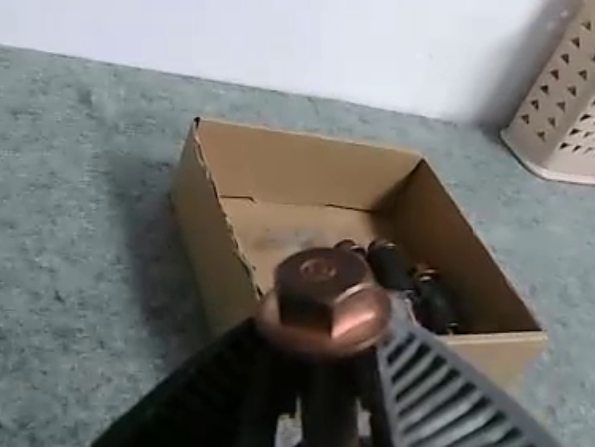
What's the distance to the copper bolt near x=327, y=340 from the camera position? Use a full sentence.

From the lens, the copper bolt near x=327, y=340 is about 11.4 centimeters away.

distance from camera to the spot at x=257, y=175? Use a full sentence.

From where the picture was taken, the spot at x=257, y=175 is about 41.1 centimeters away.

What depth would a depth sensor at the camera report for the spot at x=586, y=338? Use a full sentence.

The spot at x=586, y=338 appears at a camera distance of 45.7 centimeters.

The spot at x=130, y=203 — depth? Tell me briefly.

The spot at x=130, y=203 sits 38.4 centimeters from the camera.

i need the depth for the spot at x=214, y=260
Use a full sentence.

The spot at x=214, y=260 appears at a camera distance of 33.7 centimeters.

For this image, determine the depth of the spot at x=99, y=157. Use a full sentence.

The photo places the spot at x=99, y=157 at a depth of 40.3 centimeters.

